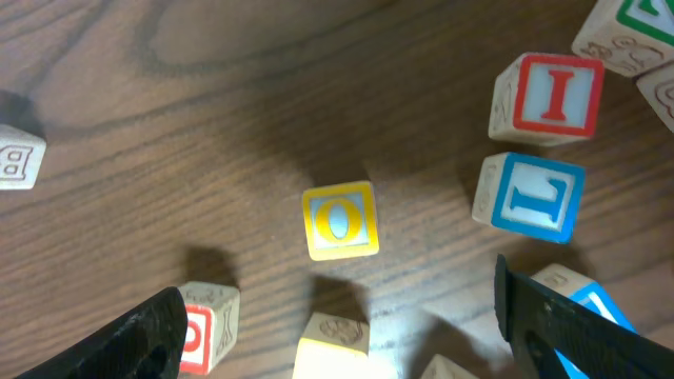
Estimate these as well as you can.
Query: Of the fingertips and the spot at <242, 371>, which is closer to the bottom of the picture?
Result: the spot at <242, 371>
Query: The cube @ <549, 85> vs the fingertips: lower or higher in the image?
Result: higher
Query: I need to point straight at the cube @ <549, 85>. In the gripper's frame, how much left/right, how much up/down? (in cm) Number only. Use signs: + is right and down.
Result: [8.3, -5.3]
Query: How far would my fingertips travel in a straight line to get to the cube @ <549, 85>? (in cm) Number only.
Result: 11.7
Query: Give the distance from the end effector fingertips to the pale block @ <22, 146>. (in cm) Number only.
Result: 20.1
